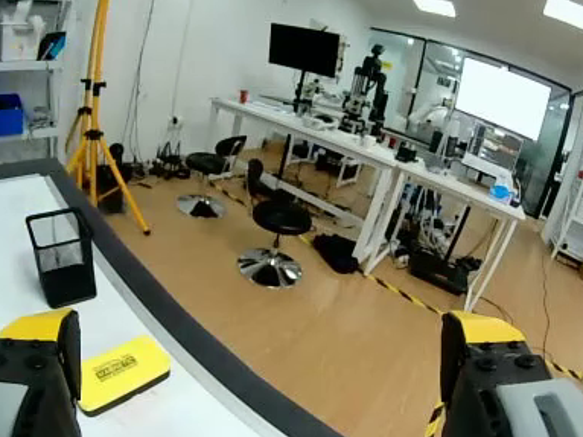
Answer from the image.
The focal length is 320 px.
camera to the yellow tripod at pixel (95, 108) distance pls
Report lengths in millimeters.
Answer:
Roughly 1491 mm from the viewpoint.
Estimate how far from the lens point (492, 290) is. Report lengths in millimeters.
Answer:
Its depth is about 2154 mm.
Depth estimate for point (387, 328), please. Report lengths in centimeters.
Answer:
Point (387, 328) sits about 160.0 cm away.
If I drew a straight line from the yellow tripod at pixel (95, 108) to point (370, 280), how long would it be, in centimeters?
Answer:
Roughly 195.6 cm in a straight line.
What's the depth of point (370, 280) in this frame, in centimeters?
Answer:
The camera is 197.6 cm from point (370, 280).
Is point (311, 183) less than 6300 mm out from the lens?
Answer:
Yes.
